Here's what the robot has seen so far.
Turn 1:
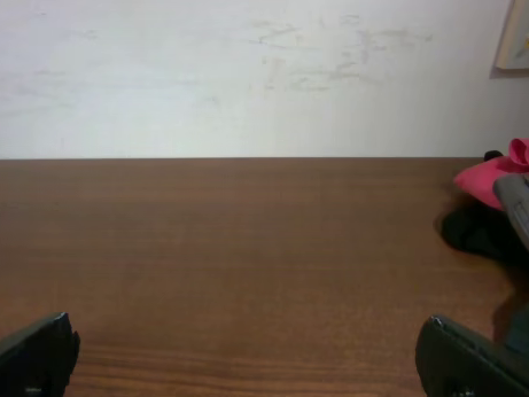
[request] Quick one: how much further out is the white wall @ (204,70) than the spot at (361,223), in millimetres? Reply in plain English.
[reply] 106 mm behind.
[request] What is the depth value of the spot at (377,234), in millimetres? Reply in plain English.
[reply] Maybe 436 mm.
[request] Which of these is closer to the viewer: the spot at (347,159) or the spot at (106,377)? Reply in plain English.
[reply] The spot at (106,377) is nearer the lens.
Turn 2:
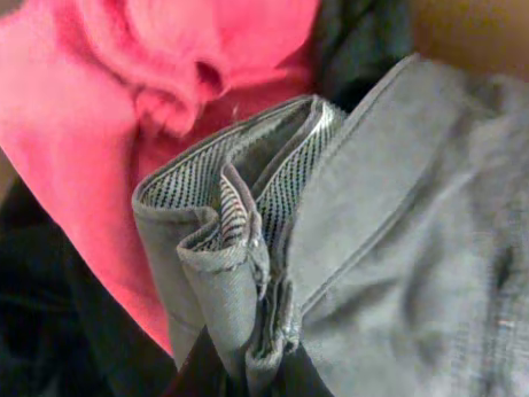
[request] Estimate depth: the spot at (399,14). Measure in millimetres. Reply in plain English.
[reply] Around 184 mm.
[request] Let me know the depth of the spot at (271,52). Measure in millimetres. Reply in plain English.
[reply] 163 mm or so.
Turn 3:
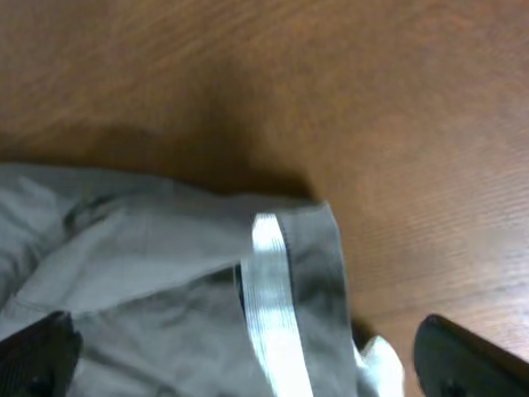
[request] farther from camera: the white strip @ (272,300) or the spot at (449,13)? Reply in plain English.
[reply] Looks like the white strip @ (272,300).
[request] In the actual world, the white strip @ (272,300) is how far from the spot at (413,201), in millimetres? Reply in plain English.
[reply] The distance is about 87 mm.
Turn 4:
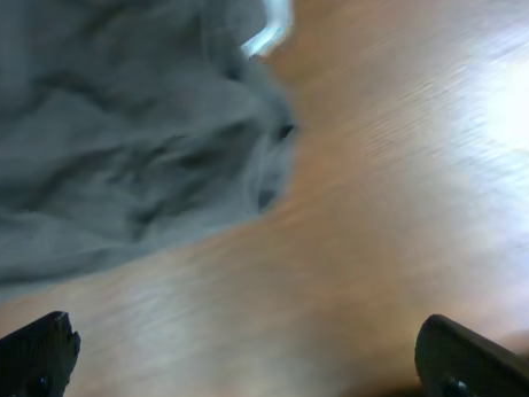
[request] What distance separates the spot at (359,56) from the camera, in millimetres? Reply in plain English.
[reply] It's roughly 176 mm from the lens.
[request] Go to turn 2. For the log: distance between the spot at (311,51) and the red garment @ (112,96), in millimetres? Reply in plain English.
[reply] approx 93 mm
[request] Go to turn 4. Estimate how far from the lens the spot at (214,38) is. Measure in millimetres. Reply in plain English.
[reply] Maybe 171 mm.
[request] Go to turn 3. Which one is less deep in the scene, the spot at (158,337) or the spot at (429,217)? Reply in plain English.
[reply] The spot at (429,217) is closer to the camera.
